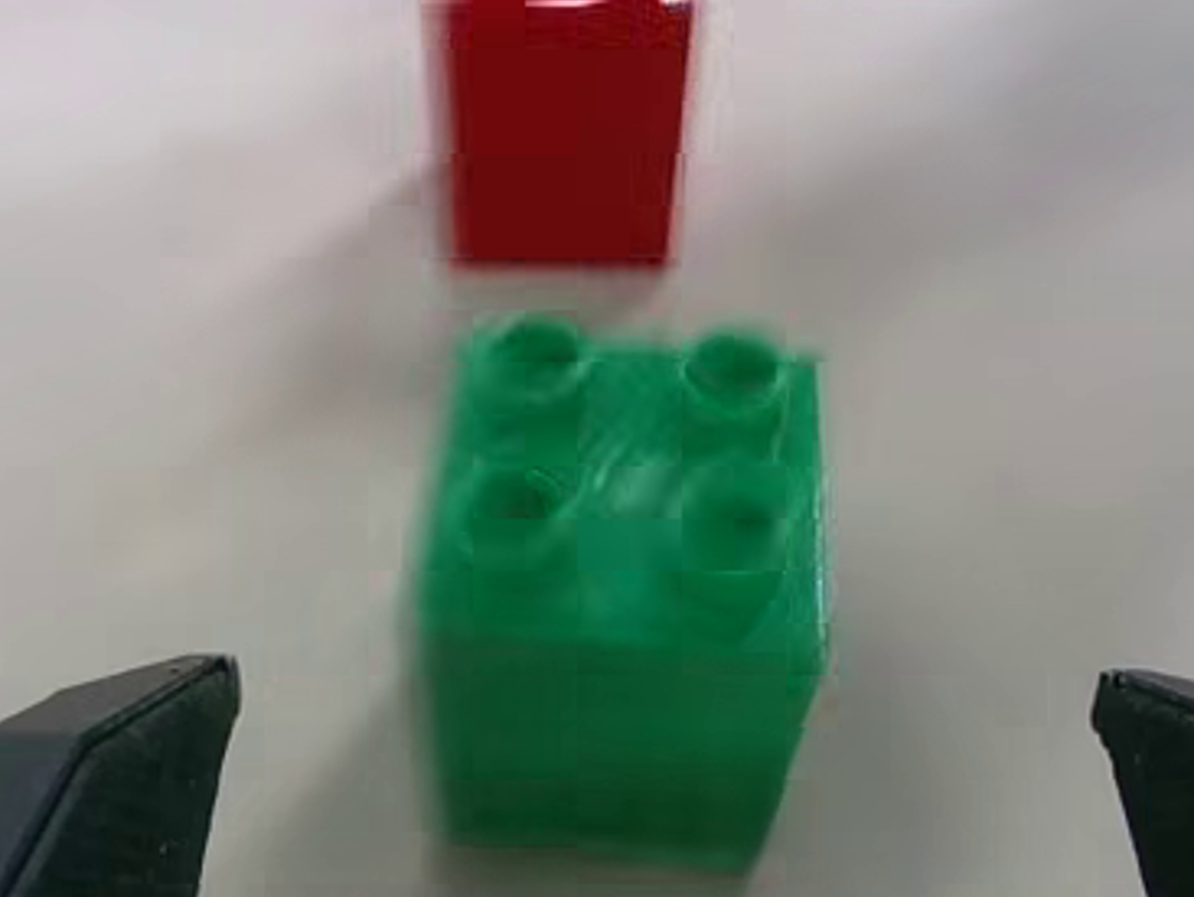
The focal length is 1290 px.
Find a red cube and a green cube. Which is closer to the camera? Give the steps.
Red cube: at (562, 70), depth: about 17.7 cm
Green cube: at (627, 627), depth: about 11.0 cm
Depths: 11.0 < 17.7
Closer to the camera: green cube
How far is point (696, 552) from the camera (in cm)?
11.0
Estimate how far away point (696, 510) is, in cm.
11.1
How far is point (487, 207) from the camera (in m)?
0.192
